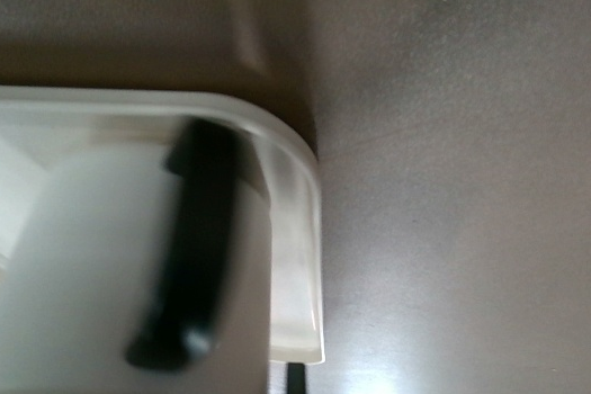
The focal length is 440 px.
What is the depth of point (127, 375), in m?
0.103
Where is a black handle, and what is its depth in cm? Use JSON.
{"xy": [176, 336], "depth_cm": 10.9}
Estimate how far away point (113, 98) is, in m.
0.131
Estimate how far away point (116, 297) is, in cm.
11.3
